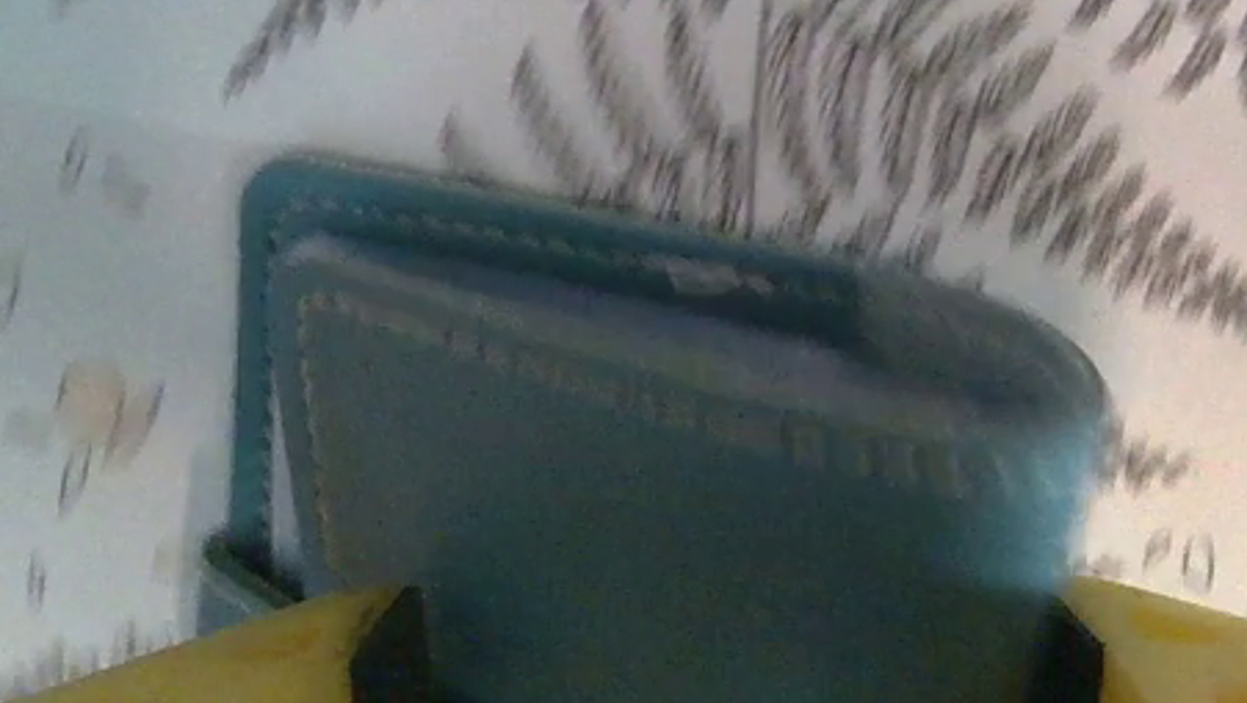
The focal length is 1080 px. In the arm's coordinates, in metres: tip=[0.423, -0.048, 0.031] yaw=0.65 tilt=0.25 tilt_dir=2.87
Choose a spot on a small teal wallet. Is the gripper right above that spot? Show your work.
Small teal wallet: pixel (700, 499)
Spot straight below the gripper: (721, 632)
Gap right in the image ≈ 0.001 m
Gap up in the image ≈ 0.019 m
Image right, in the arm's axes = (cos(yaw), sin(yaw)) = (cos(0.65), sin(0.65)) = (0.796, 0.605)
Image up, in the arm's axes = (-sin(yaw), cos(yaw)) = (-0.605, 0.796)
Move = gap right × image right + gap up × image up = 0.001 × (0.796, 0.605) + 0.019 × (-0.605, 0.796) = (-0.011, 0.016) m
Goal = tip + move = (0.423, -0.048) + (-0.011, 0.016) = (0.412, -0.032) m
Distance to move = √((-0.011)² + 0.016²) = 0.019 m
Lined up (within 0.02 m)? 0.019 < 0.02, so yes
